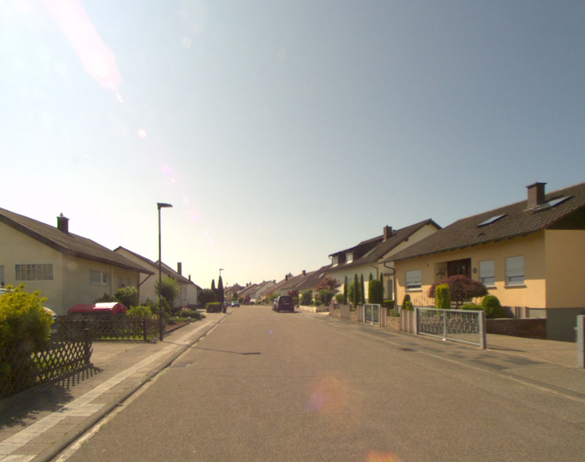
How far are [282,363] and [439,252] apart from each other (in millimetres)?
15155

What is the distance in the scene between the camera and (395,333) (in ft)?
50.1

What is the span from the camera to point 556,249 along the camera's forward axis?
16.4 metres

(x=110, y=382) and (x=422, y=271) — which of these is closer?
(x=110, y=382)

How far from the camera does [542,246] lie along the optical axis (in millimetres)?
16431

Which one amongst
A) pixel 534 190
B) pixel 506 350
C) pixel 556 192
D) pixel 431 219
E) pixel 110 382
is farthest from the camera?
pixel 431 219

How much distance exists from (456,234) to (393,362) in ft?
55.8

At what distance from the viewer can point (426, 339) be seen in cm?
1326

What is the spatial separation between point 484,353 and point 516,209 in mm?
15087

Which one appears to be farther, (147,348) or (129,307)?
(129,307)

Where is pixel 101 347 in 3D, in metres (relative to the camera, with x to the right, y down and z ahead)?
(-6.62, 3.96, 11.42)

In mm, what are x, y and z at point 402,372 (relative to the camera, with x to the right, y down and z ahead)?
(2366, 3073, 7757)

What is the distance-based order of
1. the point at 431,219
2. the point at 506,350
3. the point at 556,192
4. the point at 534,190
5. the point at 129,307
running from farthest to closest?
the point at 431,219, the point at 556,192, the point at 534,190, the point at 129,307, the point at 506,350

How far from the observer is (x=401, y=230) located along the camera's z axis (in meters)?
42.6

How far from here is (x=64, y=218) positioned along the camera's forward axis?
23.7 m

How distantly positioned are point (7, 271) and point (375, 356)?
1627 cm

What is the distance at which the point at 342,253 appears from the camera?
1840 inches

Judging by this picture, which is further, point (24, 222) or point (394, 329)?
point (24, 222)

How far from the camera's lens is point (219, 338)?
14.5 m

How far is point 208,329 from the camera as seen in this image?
18.4m

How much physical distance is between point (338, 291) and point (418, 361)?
111ft

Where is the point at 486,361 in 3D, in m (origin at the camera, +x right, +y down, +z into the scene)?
(4.75, 3.25, 9.12)

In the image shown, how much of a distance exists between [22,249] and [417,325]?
17.4 meters
